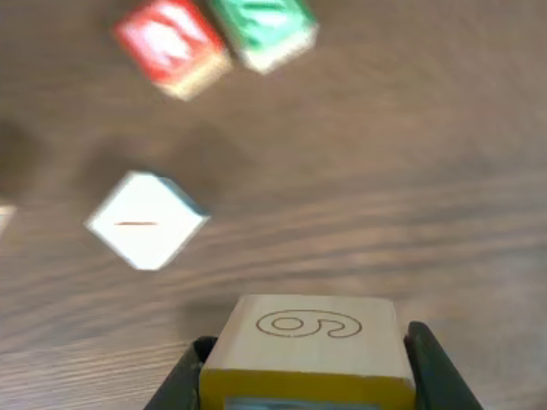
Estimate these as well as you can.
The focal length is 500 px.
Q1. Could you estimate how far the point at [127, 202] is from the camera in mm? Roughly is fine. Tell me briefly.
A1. Around 211 mm.

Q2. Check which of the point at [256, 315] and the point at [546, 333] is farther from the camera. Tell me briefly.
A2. The point at [546, 333] is farther.

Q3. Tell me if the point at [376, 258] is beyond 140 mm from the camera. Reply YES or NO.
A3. YES

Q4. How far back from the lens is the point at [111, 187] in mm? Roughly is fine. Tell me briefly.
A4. It's about 243 mm away.

